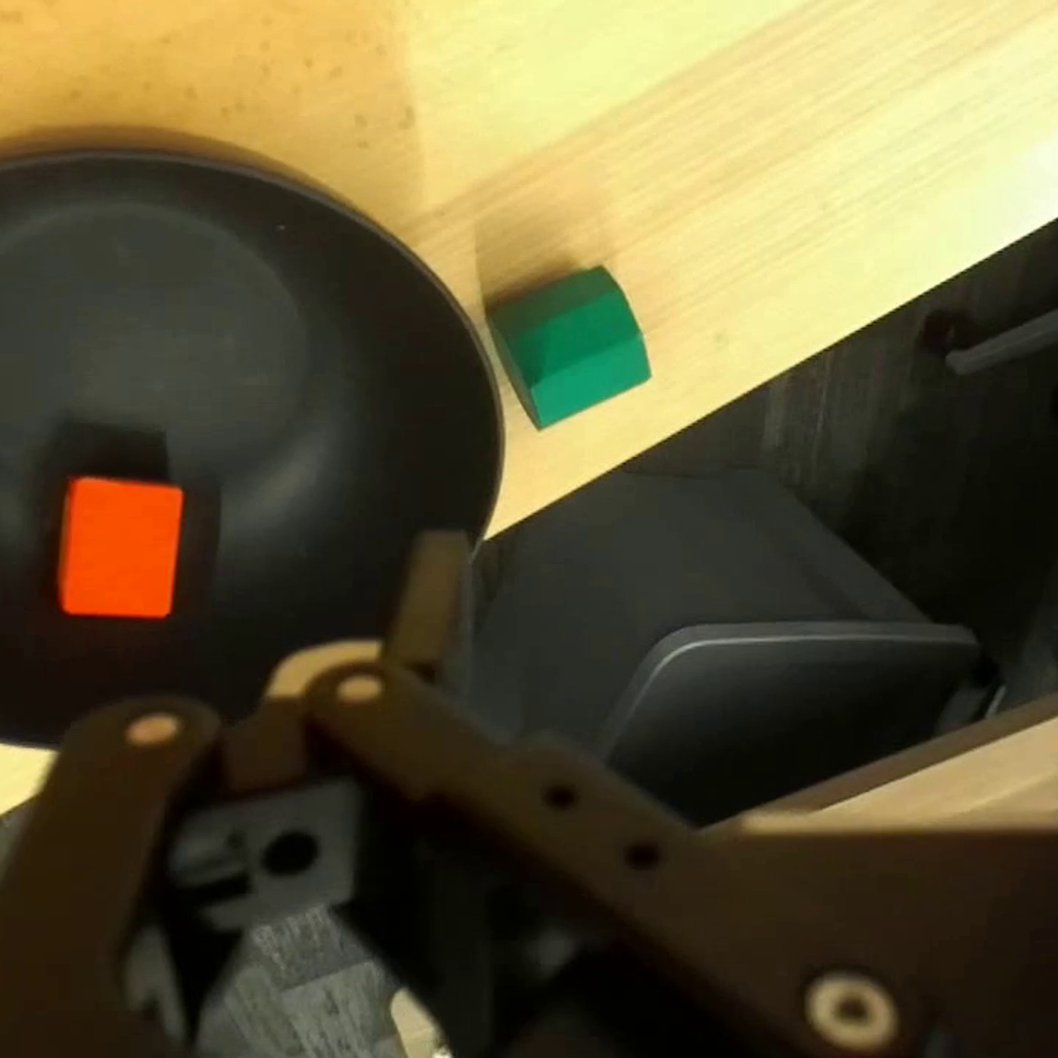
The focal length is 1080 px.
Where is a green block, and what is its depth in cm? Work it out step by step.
Location: (572, 346)
Opposite edges: (545, 281), (596, 405)
Apparent size = sqrt((596 - 545)^2 + (405 - 281)^2) = 134 px
Real size ≈ 4.1 cm
Depth = focal length * real size / apparent size = 1080 * 4.1 / 134 = 33.0 cm
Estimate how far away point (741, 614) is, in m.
1.377
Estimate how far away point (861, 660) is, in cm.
140.7
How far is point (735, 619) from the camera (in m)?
1.365
